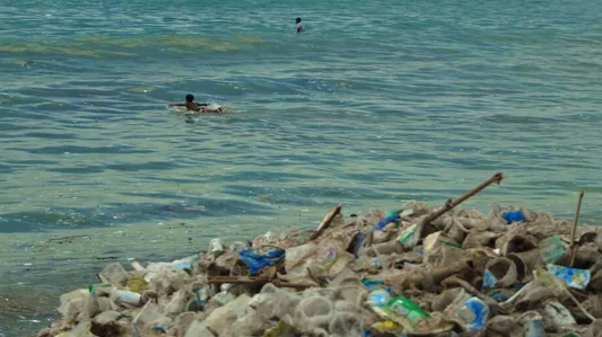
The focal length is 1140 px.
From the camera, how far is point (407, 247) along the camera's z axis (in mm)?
5368

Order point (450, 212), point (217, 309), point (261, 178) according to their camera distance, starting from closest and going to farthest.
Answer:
point (217, 309) < point (450, 212) < point (261, 178)

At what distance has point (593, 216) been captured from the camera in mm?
10003

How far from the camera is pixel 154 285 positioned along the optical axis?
220 inches

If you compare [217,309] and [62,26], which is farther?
[62,26]

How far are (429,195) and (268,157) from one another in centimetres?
342

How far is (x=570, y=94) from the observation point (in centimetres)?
2209

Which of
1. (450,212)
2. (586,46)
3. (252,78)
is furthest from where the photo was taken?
(586,46)

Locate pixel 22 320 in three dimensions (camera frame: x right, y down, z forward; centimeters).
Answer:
(-170, 93, 691)

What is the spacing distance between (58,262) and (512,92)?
1510cm

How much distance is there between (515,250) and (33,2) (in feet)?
159

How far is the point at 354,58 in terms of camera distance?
2862cm

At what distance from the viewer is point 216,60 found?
27.5 meters

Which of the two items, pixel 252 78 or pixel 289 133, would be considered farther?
pixel 252 78

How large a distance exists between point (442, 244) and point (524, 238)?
37 centimetres

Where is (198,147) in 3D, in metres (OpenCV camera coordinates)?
(-1.37, -0.29, 15.14)

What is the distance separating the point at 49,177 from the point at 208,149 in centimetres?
290

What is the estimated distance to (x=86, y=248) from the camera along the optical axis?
9.07 meters

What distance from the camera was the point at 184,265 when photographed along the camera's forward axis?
6.03m

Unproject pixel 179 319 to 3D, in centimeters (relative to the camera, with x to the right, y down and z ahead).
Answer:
(-52, 64, 482)

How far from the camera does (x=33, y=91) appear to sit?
20.2m

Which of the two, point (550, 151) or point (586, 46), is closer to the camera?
point (550, 151)

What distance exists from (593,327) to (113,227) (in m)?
6.22
